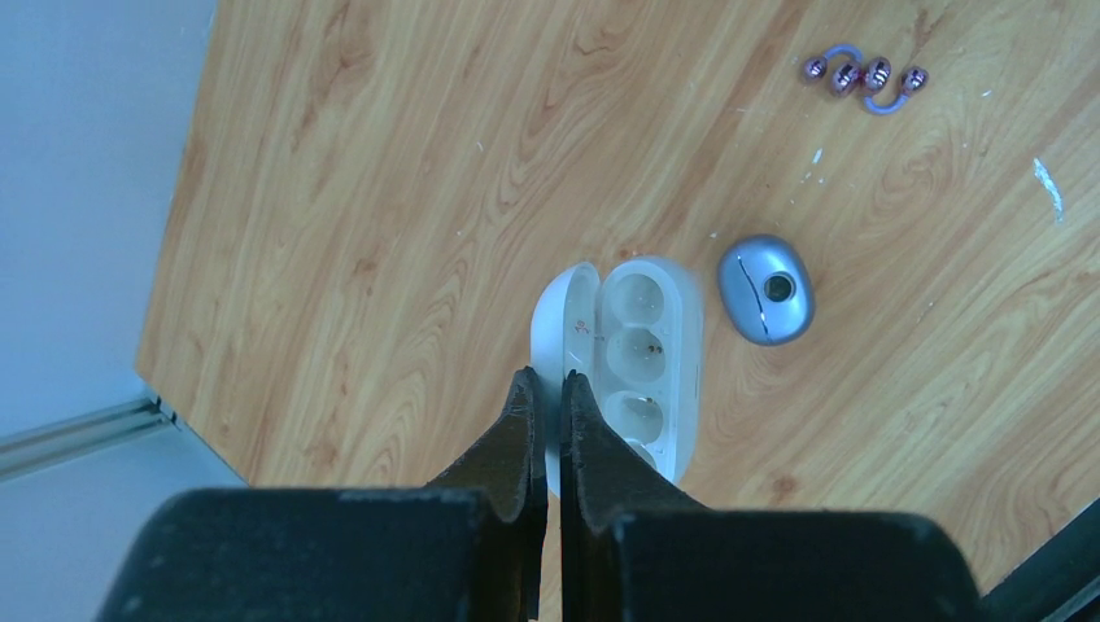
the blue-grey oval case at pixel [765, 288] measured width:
4.7 cm
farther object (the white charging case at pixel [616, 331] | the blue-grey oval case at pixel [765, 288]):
the blue-grey oval case
